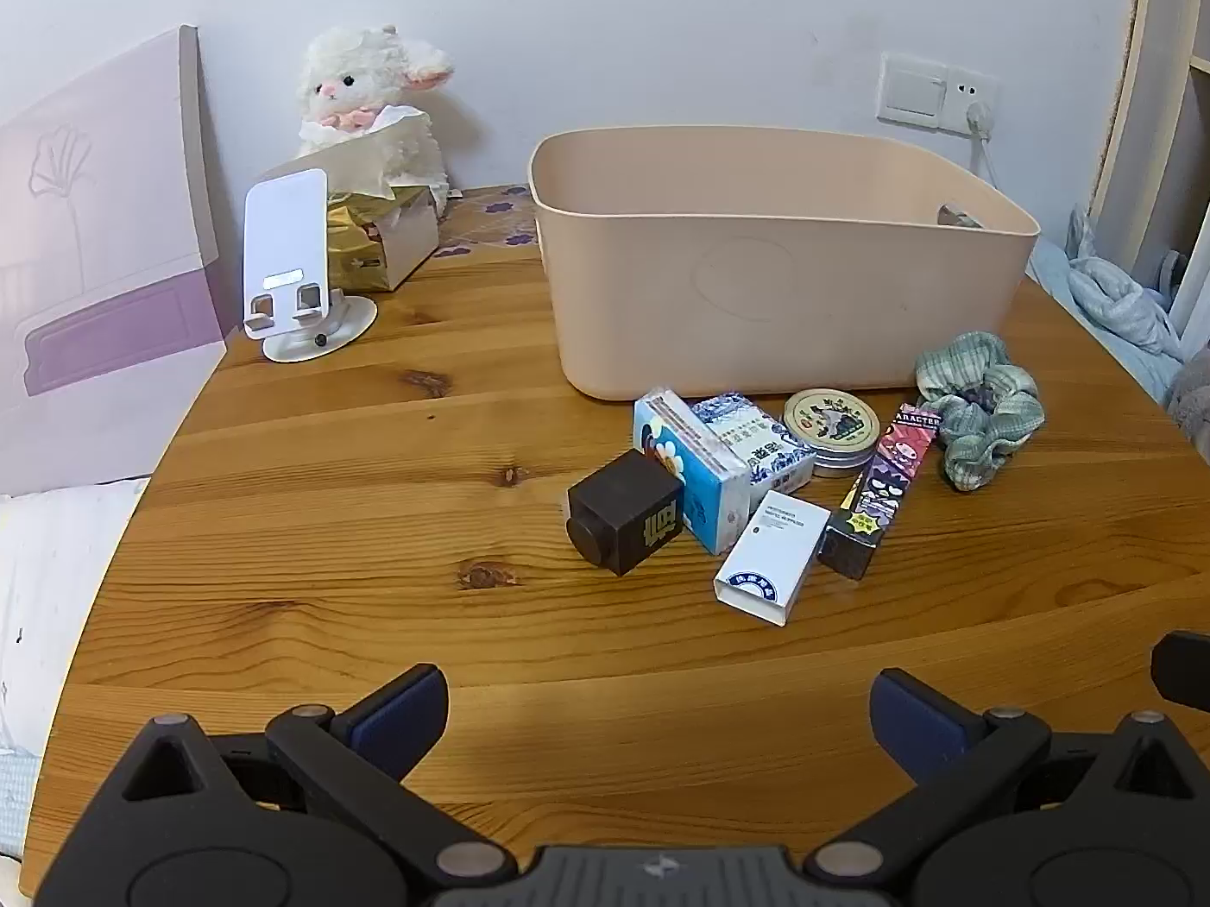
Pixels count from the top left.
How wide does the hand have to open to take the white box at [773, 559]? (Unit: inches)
Around 1.3 inches

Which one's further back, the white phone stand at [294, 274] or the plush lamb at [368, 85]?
The plush lamb

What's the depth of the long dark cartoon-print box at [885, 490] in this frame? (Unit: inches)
Around 11.3 inches

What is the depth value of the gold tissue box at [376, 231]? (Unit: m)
Around 0.433 meters

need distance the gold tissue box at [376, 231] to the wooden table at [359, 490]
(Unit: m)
Around 0.247 meters

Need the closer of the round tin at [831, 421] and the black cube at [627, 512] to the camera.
The black cube

